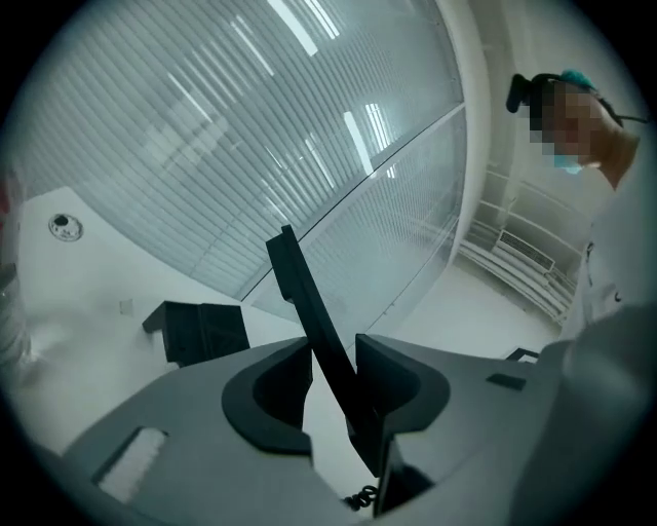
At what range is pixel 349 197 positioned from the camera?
43.8 cm

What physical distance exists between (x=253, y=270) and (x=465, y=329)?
8.485ft

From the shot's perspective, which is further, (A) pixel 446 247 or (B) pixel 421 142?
(A) pixel 446 247

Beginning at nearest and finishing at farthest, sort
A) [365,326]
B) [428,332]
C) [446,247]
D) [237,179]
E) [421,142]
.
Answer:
[237,179] → [421,142] → [365,326] → [446,247] → [428,332]

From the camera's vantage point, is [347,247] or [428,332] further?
[428,332]

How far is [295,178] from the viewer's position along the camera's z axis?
0.357 meters

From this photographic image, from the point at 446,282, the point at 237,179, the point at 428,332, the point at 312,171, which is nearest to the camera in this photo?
the point at 237,179

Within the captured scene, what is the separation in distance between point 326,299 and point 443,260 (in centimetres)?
180.3

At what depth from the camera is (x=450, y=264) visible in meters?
2.108

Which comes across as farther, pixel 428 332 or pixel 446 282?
pixel 446 282

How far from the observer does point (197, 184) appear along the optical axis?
238 mm

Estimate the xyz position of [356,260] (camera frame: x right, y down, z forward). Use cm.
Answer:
(11.6, -0.6, 66.4)

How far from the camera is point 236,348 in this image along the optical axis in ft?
0.547

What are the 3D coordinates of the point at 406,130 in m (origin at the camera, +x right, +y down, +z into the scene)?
(0.294, -0.507, 0.457)

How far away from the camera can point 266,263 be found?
0.426 metres

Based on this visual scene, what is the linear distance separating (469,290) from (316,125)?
273.2 centimetres

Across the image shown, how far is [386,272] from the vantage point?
0.883m

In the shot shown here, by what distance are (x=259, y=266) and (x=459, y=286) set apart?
2649mm

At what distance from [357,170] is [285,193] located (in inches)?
9.70

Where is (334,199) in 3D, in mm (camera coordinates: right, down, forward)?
(13, -189, 452)

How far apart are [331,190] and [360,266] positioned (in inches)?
15.11

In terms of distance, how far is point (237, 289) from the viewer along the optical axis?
0.414 meters

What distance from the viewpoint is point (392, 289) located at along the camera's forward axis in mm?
1065
